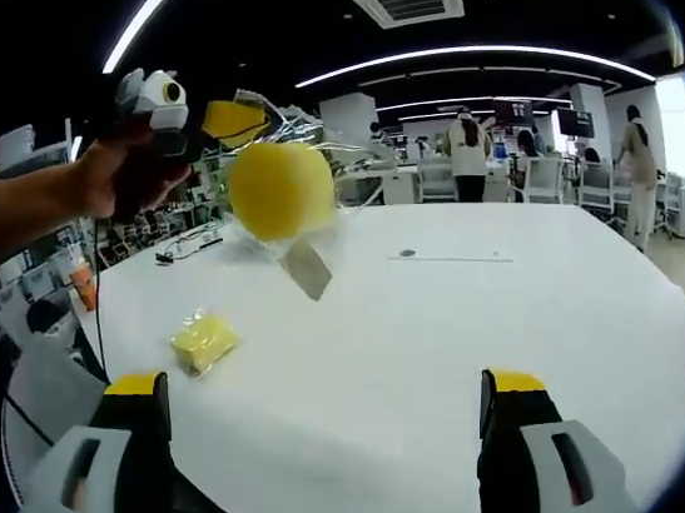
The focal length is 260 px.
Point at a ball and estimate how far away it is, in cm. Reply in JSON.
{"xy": [281, 188], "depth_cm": 16.5}
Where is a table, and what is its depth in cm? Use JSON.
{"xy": [448, 325], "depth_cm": 33.7}
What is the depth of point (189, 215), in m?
5.231
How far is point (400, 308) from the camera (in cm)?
40.6
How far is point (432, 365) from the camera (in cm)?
27.7
